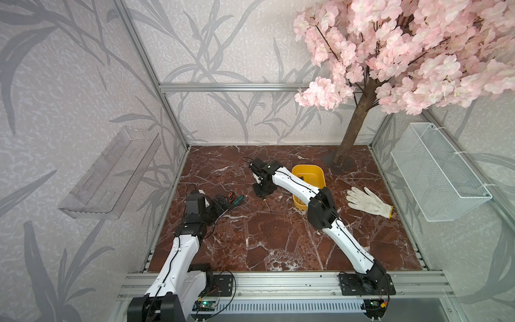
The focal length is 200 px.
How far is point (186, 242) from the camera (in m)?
0.546
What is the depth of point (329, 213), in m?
0.671
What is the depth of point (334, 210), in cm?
68.0
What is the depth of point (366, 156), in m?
1.181
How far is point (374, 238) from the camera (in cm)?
86.8
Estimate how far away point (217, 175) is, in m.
1.086
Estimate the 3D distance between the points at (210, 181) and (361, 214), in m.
0.779
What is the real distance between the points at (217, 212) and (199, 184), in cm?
34.8
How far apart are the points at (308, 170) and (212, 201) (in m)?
0.508
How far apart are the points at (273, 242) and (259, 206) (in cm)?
18.3
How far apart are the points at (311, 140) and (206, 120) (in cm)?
65.4
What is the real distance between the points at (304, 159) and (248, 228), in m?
0.504
